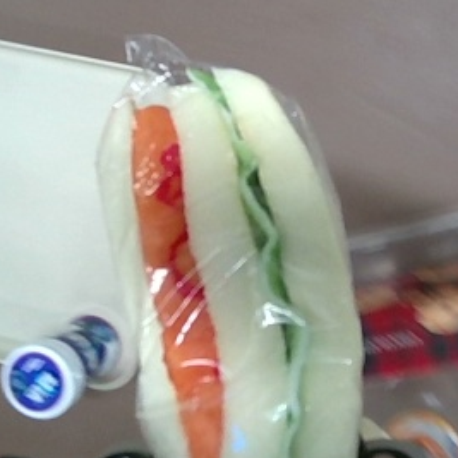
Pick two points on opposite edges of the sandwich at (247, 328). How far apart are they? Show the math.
Real size ≈ 4.3 cm
Edge pixels: (137, 347), (354, 310)
Size in the image = √((354 - 137)² + (347 - 310)²) = 220 px
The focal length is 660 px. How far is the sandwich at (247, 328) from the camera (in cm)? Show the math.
Distance from the camera = focal length × real size / size in the image = 660 × 4.3 / 220 = 12.9 cm
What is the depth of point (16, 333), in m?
0.561
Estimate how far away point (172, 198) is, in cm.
14.3
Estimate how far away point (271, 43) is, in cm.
51.0
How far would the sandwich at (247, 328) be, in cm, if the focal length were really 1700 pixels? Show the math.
Distance from the camera = focal length × real size / size in the image = 1700 × 4.3 / 220 = 33.2 cm
